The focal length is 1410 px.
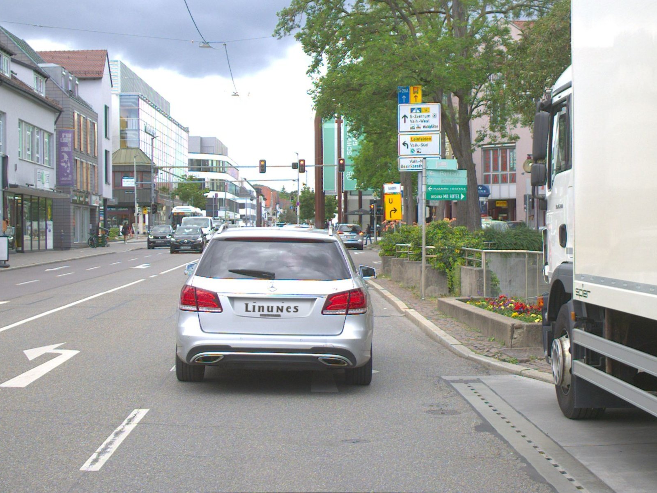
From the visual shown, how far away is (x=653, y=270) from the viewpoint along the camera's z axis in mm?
7911

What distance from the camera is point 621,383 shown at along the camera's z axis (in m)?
9.12

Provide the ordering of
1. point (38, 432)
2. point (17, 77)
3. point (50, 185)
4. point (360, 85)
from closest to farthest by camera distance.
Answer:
point (38, 432)
point (360, 85)
point (17, 77)
point (50, 185)

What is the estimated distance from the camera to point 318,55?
182ft

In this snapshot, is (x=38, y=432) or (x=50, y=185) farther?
(x=50, y=185)

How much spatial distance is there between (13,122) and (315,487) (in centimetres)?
5788

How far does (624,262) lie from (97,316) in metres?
14.9

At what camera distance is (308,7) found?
55.0m

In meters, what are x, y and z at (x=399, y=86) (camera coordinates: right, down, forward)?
(2.59, -5.77, 51.20)

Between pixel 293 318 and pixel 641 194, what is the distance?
4326 mm

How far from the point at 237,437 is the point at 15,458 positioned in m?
1.92

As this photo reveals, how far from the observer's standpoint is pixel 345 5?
174 ft

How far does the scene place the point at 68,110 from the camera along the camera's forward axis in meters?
79.2

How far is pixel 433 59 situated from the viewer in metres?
54.3

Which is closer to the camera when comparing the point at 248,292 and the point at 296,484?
the point at 296,484

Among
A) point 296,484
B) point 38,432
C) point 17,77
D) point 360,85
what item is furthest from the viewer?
point 17,77

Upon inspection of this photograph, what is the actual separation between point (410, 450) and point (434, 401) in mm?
2803

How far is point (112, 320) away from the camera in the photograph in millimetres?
21849

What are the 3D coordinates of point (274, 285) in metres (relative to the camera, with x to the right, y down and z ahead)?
(-0.46, 0.33, 11.98)

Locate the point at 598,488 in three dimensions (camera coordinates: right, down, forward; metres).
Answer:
(1.58, 1.40, 8.24)

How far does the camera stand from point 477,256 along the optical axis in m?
27.7

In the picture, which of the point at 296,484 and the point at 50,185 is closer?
the point at 296,484

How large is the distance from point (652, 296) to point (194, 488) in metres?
2.81
